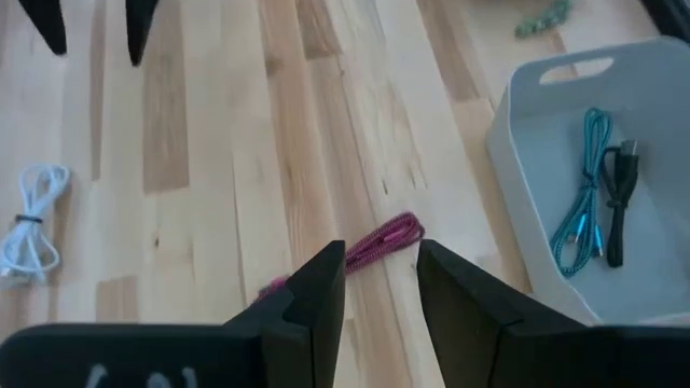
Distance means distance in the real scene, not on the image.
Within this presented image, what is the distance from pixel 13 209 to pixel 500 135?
1.500 ft

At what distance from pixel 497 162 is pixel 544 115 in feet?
0.24

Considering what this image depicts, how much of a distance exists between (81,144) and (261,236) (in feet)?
0.72

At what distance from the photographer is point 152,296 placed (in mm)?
302

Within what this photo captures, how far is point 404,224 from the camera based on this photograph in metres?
0.30

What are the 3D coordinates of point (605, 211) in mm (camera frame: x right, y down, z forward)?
(217, 14, 295)

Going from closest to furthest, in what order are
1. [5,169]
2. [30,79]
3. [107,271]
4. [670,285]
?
[670,285], [107,271], [5,169], [30,79]

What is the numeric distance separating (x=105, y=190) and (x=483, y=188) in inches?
14.11

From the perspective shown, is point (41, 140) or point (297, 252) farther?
point (41, 140)

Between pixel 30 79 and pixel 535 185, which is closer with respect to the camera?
pixel 535 185

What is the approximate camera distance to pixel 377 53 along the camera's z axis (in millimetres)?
367

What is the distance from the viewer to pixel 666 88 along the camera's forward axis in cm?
27.7

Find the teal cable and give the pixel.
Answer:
(583, 205)

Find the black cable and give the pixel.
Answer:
(618,205)

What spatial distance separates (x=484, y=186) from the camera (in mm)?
315

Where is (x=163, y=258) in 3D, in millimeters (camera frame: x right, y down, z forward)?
(-167, 56, 312)

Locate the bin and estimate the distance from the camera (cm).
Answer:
(518, 162), 26.4 cm

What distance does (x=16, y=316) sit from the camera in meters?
0.30

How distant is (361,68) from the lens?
36.2 cm

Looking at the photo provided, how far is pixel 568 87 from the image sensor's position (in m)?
0.29
